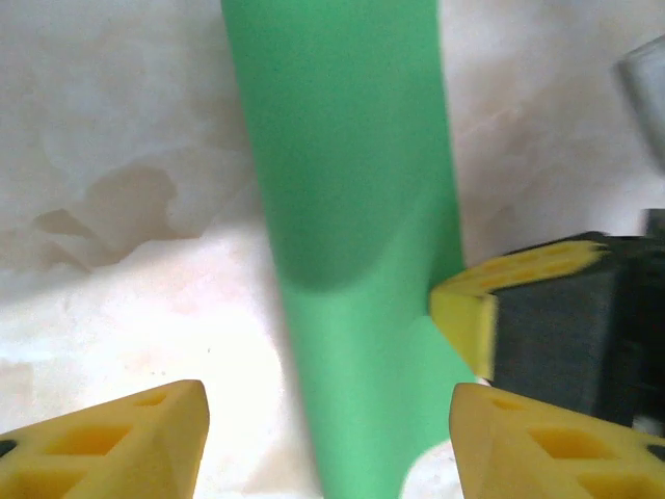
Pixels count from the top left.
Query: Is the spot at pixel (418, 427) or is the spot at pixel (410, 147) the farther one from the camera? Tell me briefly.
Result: The spot at pixel (418, 427), by depth.
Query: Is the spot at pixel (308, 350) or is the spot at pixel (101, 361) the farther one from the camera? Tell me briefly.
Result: The spot at pixel (308, 350), by depth.
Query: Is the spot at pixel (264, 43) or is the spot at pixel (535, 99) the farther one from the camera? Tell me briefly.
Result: The spot at pixel (535, 99), by depth.
